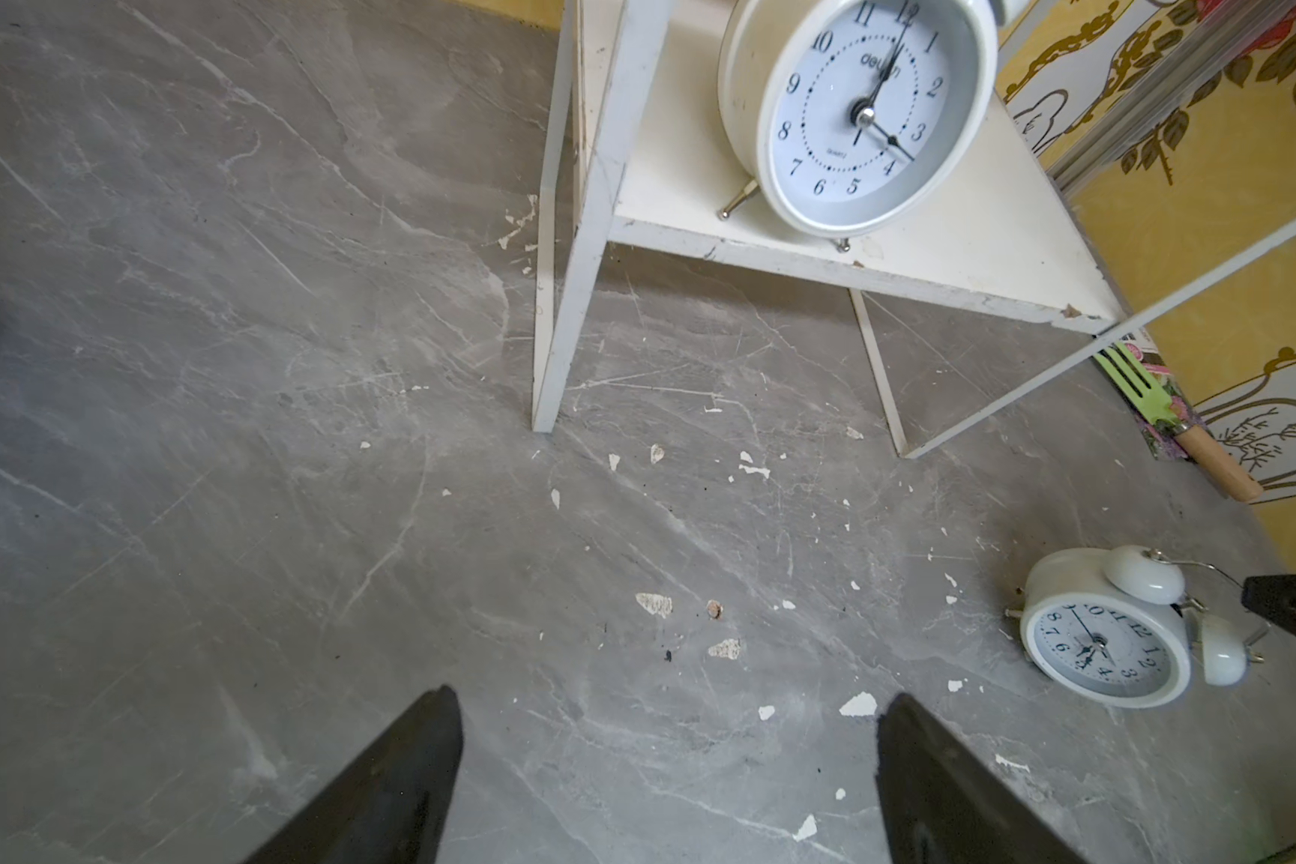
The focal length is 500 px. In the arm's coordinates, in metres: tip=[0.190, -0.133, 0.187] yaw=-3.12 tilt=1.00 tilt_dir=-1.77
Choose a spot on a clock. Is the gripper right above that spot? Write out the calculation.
Clock: at (1111, 626)
Spot straight below the gripper: (539, 722)
Offset right in the image ≈ 0.338 m
Offset up in the image ≈ 0.049 m
Image right, in the arm's axes = (cos(yaw), sin(yaw)) = (cos(-3.12), sin(-3.12)) = (-1.000, -0.022)
Image up, in the arm's axes = (-sin(yaw), cos(yaw)) = (0.022, -1.000)
Move = offset right · image right + offset up · image up = 0.338 · (-1.000, -0.022) + 0.049 · (0.022, -1.000) = (-0.337, -0.056) m
Goal = tip + move = (0.190, -0.133) + (-0.337, -0.056) = (-0.147, -0.189) m
Length of the move = √((-0.337)² + (-0.056)²) = 0.342 m
Lined up (within 0.02 m)? 0.342 ≥ 0.02, so no
